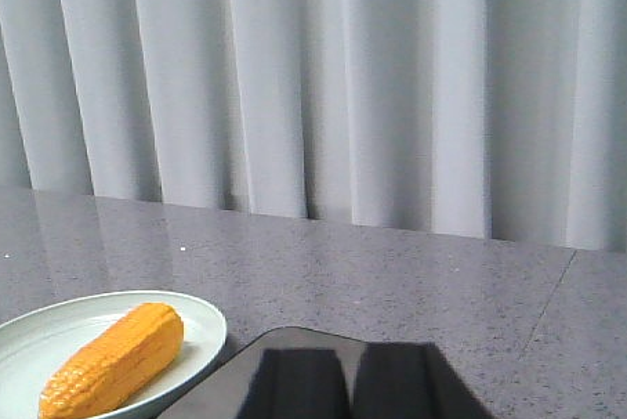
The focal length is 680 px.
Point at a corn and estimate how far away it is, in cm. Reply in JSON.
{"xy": [109, 369], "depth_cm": 45.7}
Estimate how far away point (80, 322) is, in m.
0.607
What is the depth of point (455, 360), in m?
0.508
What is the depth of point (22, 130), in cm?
103.4
